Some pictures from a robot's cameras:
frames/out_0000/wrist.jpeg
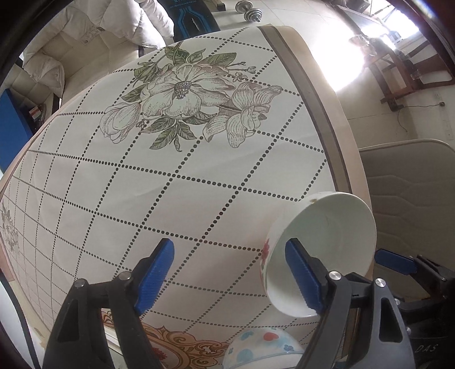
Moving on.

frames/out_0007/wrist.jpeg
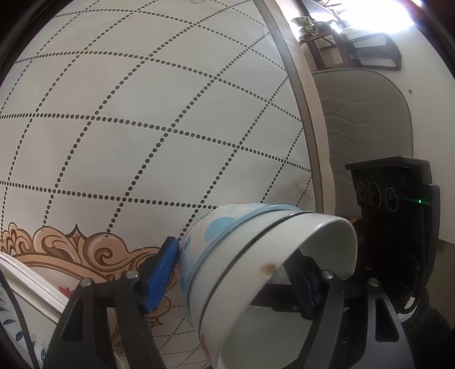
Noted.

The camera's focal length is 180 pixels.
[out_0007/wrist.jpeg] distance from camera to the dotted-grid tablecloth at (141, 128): 11.0 cm.
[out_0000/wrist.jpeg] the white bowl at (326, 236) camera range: 17.0 cm.
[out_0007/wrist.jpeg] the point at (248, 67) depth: 14.1 cm.
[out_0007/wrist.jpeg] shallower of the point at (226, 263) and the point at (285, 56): The point at (226, 263).
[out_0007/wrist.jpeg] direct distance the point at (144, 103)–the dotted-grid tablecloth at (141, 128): 1.9 cm.
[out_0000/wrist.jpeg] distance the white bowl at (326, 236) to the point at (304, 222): 3.6 cm.
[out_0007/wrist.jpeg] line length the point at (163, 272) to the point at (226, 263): 3.7 cm.
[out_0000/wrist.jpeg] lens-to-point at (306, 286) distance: 7.8 cm.
